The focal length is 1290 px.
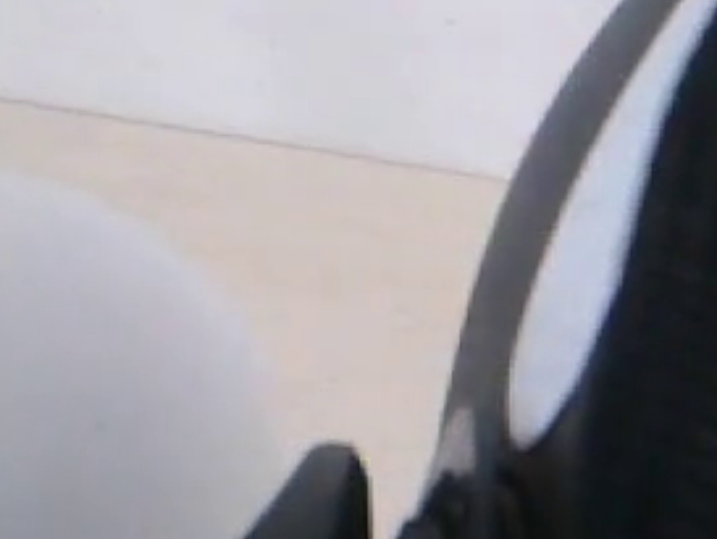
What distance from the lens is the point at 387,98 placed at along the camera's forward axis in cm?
73.7

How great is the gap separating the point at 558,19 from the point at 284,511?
0.58 metres

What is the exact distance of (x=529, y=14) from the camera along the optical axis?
656 millimetres

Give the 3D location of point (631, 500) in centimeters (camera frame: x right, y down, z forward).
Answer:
(1.5, 1.3, 7.1)

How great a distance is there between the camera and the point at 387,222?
0.75m

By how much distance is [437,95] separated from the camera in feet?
2.37

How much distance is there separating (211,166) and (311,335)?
0.16 metres

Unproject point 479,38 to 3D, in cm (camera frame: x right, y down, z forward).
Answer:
(6.4, -12.3, 68.0)

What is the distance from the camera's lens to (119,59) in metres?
0.79

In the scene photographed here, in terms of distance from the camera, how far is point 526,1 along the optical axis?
0.65m

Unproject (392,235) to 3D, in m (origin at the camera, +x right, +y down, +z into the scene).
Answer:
(0.020, -0.020, 0.743)

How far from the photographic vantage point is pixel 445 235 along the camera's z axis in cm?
73.7

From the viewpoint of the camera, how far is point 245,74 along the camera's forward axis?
30.06 inches

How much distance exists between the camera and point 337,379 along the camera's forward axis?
0.67 meters
